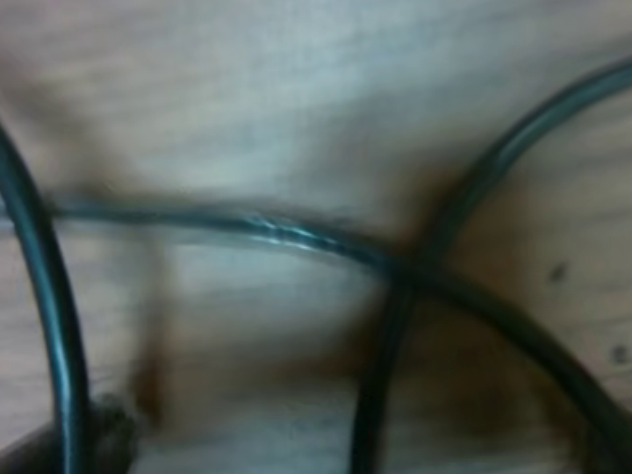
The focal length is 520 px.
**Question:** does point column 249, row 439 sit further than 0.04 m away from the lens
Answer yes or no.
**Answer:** Yes

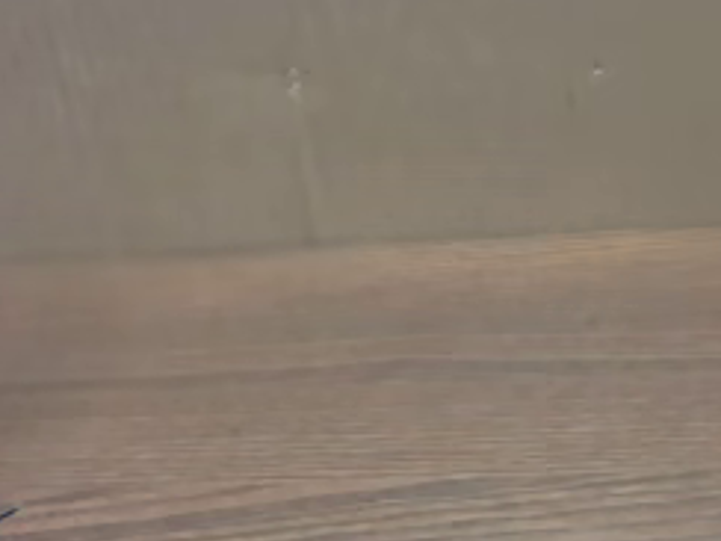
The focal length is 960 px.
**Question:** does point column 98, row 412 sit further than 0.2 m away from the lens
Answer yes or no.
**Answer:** Yes

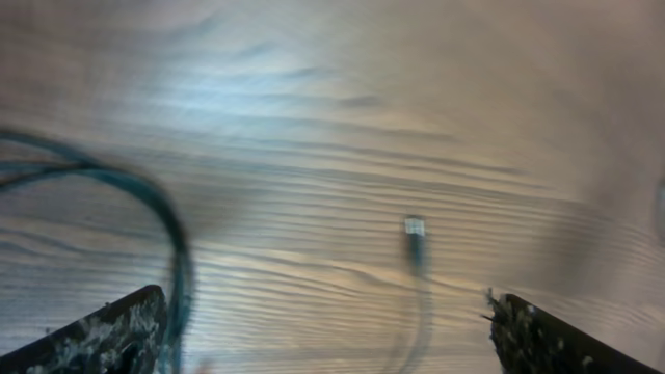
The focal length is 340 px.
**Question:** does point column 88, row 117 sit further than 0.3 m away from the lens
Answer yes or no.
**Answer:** No

